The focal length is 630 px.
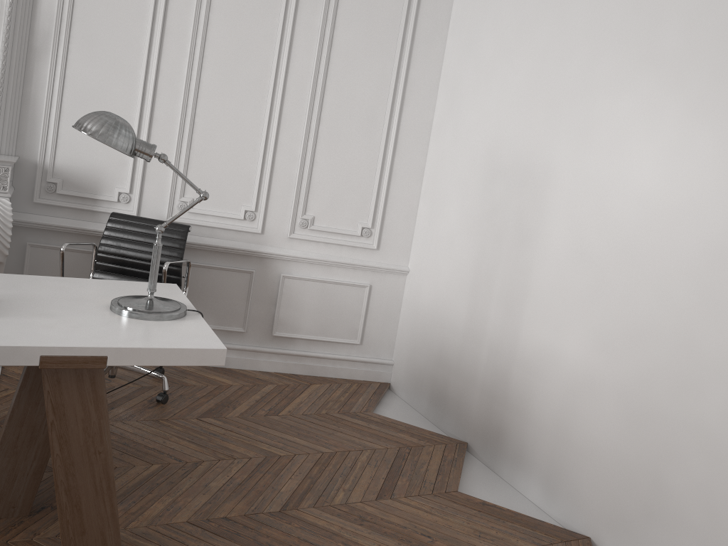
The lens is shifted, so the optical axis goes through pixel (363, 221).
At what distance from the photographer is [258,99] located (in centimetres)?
390

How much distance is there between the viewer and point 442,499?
280 cm

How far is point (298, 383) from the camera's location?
3.96m

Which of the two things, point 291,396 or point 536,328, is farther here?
point 291,396

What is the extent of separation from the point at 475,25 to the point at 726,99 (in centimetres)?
178

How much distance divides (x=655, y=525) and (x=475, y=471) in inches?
38.6

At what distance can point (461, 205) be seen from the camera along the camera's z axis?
3.75 metres

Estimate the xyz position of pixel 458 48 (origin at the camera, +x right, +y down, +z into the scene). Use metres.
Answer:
(0.60, -1.09, 3.95)

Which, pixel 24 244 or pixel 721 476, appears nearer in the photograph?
pixel 721 476

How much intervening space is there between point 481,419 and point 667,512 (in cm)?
113

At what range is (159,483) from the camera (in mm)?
2560

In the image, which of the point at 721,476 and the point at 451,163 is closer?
the point at 721,476

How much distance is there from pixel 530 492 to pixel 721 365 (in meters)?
1.19

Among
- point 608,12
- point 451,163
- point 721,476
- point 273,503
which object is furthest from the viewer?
point 451,163

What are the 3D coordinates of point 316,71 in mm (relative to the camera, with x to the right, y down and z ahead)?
(-296, -944, 3940)

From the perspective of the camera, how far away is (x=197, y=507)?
243 cm

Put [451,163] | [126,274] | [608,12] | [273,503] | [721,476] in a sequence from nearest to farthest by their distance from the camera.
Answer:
[721,476], [273,503], [608,12], [126,274], [451,163]

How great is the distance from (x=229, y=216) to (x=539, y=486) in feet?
7.60

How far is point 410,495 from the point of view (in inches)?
110

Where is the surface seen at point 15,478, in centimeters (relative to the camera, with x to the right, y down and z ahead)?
(-121, 89, 218)

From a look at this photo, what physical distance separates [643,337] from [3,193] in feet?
10.5

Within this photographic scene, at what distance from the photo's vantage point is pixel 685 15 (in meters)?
2.54

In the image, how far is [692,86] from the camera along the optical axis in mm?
2485
